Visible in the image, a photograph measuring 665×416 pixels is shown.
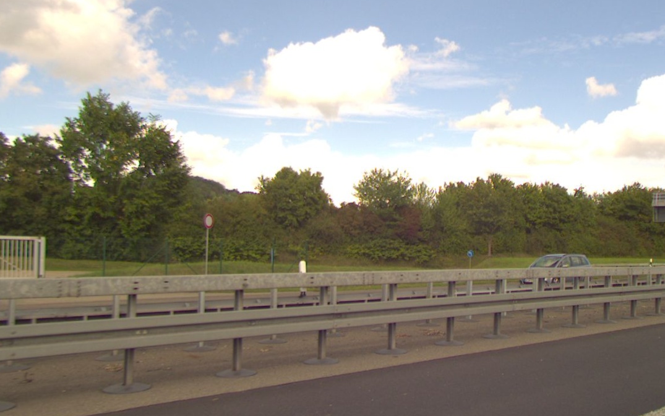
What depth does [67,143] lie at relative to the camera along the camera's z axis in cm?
4456

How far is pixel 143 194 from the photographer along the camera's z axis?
4484cm

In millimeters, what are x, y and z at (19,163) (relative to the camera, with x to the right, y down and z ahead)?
(-21014, -2770, 43225)

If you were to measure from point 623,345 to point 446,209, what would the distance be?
2755 inches

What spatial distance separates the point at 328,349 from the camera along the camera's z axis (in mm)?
9431

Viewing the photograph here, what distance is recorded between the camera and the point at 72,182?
44.4m

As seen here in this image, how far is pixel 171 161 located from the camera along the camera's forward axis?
4756 centimetres

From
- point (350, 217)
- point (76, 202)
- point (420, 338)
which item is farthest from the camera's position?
point (350, 217)

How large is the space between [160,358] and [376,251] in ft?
211

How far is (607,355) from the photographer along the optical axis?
853 centimetres

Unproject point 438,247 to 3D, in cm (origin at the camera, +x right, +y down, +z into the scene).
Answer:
(1358, 491, 7707)

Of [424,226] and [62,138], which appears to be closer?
[62,138]

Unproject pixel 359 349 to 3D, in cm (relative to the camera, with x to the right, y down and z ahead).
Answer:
(42, 213, 948)

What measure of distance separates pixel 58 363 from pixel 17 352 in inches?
117

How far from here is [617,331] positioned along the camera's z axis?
36.7 feet

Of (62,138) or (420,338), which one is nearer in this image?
(420,338)

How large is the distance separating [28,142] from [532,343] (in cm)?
4293

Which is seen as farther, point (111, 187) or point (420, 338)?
point (111, 187)

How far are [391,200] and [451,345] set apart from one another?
216 feet

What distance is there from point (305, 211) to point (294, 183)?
134 inches

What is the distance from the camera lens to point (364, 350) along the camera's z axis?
9.28 m

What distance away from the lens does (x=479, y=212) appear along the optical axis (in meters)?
55.9

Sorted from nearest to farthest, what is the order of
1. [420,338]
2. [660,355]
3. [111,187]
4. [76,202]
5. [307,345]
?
[660,355], [307,345], [420,338], [76,202], [111,187]
